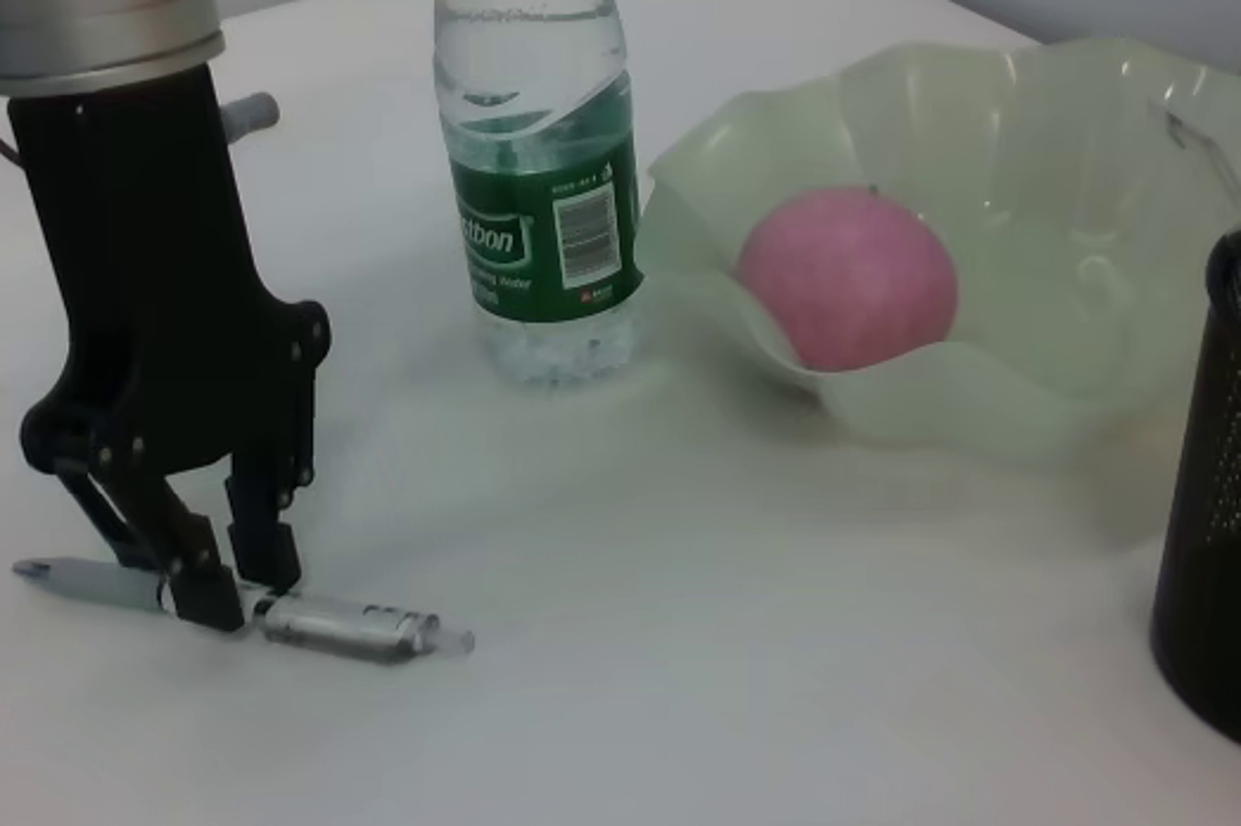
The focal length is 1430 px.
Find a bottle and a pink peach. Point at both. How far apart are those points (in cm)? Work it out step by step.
Bottle: at (535, 150), depth ≈ 43.1 cm
Pink peach: at (848, 278), depth ≈ 42.2 cm
Difference in the image plane ≈ 10.0 cm
Depth difference = 43.1 − 42.2 = 0.9 cm
Straight-line distance = √(difference in the image plane² + depth difference²) = √(10.0² + 0.9²) = 10.0 cm
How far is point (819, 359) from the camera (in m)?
0.433
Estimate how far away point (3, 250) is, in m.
0.630
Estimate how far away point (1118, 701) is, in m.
0.346
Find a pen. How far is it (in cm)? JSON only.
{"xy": [347, 634], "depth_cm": 39.3}
